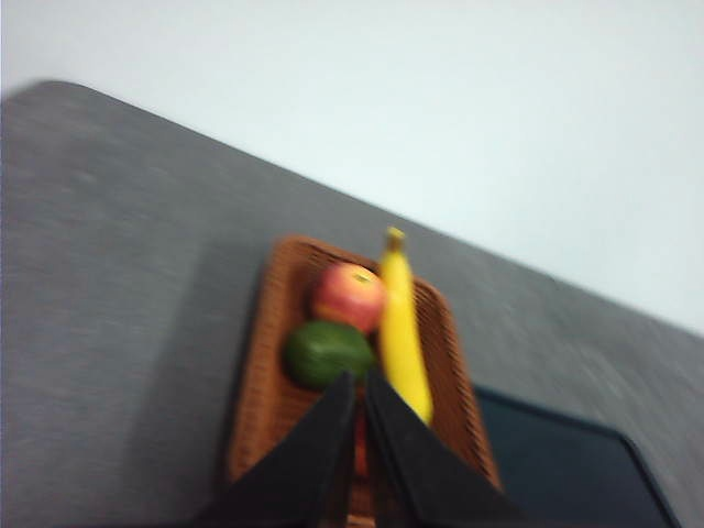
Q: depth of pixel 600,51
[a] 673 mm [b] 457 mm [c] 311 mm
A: [a] 673 mm
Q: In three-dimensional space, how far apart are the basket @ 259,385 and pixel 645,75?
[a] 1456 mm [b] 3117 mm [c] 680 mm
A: [c] 680 mm
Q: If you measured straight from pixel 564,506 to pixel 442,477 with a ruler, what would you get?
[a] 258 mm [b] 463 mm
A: [b] 463 mm
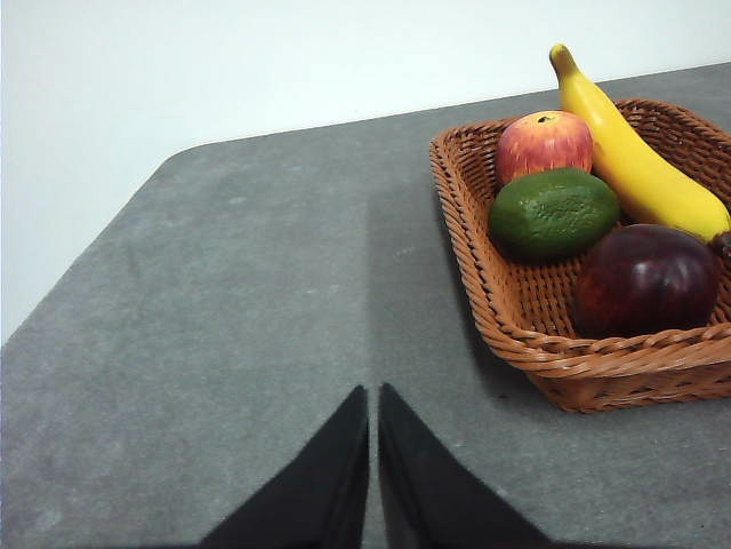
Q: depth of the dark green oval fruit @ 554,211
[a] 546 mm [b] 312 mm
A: [b] 312 mm
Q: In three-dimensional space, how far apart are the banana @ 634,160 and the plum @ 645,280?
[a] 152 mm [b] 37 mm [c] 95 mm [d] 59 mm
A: [a] 152 mm
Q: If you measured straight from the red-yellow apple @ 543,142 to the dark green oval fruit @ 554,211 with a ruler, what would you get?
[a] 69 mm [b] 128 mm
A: [a] 69 mm
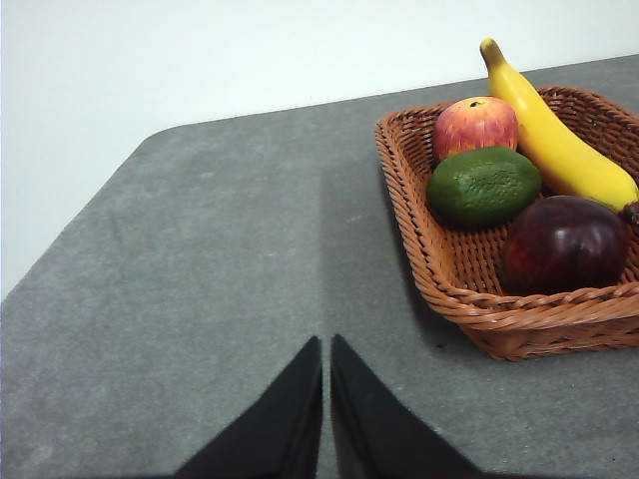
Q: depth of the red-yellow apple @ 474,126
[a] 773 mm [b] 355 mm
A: [b] 355 mm
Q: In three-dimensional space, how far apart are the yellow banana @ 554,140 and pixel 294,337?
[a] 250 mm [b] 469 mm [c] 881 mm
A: [a] 250 mm
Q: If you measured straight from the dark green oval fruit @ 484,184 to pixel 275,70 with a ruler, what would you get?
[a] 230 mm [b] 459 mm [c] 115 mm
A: [b] 459 mm
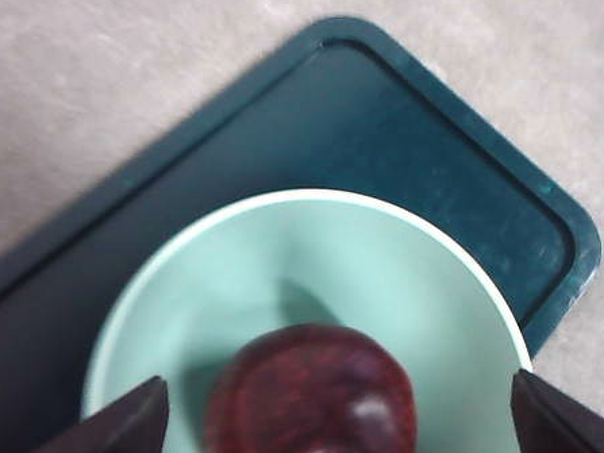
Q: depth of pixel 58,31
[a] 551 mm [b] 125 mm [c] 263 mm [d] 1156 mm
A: [c] 263 mm
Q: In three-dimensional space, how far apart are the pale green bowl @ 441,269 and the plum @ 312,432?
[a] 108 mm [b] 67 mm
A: [b] 67 mm
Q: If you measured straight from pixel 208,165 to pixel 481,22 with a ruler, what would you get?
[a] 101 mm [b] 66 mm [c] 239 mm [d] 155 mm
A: [d] 155 mm
